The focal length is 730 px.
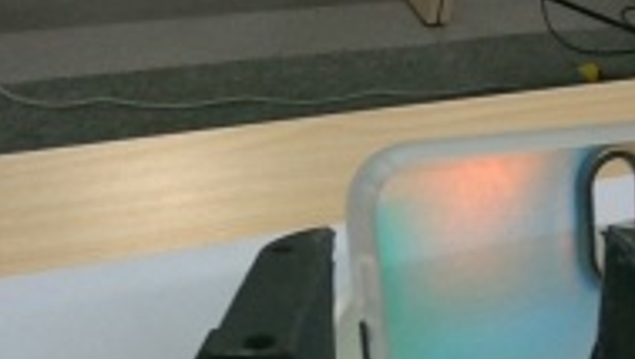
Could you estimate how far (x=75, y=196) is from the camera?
1.073 ft

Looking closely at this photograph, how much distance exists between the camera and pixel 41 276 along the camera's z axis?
0.27 meters

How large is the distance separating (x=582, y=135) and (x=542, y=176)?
0.037 ft

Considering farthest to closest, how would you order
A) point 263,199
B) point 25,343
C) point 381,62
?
point 381,62, point 263,199, point 25,343

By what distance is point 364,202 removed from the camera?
0.12m

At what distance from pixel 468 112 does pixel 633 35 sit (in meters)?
1.47

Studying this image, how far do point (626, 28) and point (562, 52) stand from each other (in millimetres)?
179

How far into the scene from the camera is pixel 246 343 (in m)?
0.08

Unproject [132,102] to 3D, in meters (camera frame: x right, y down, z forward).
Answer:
(-0.346, -0.144, 1.461)

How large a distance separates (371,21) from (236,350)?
5.573ft

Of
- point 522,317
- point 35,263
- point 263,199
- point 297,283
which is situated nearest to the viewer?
point 297,283

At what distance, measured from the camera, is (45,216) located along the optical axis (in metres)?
0.32

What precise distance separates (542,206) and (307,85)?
140.5 centimetres

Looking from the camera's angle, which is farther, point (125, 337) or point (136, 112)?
point (136, 112)

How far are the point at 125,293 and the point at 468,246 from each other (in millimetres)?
159

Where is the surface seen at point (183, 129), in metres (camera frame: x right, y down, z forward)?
(-0.244, -0.091, 1.407)

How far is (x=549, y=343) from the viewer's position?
14.0 centimetres

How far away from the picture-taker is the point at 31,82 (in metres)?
1.49

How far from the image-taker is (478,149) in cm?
13.3

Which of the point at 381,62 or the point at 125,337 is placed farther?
the point at 381,62

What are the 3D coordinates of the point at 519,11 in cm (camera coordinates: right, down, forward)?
(49.9, -41.3, 178.3)

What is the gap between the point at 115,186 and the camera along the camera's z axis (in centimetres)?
33.3

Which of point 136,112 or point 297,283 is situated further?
point 136,112
